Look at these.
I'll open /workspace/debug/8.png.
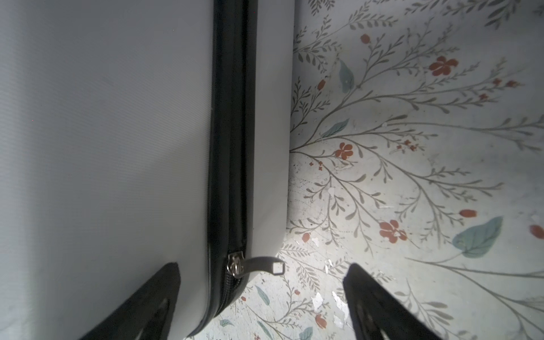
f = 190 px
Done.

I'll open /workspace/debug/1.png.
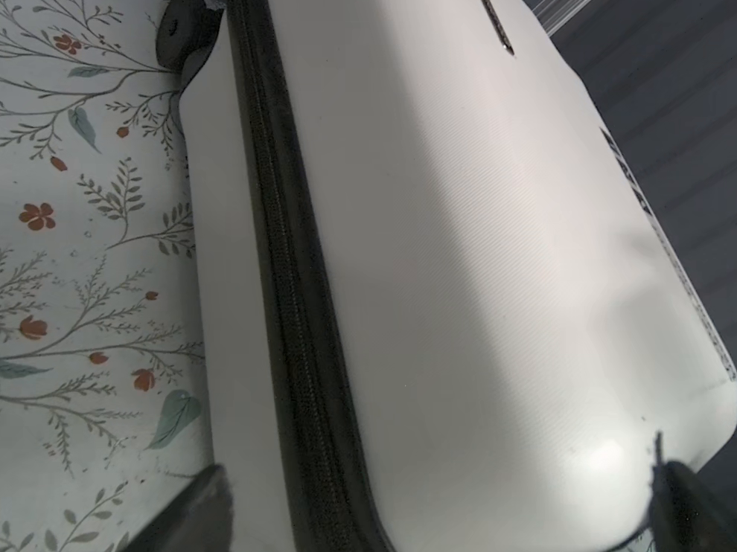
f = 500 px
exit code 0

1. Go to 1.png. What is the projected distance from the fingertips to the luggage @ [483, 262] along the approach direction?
Along where the gripper points, the separation between its tips and the luggage @ [483, 262] is 95mm.
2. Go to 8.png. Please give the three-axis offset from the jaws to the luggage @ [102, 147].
The displacement from the fingertips to the luggage @ [102, 147] in the end-effector frame is 58mm left, 61mm up and 5mm forward.
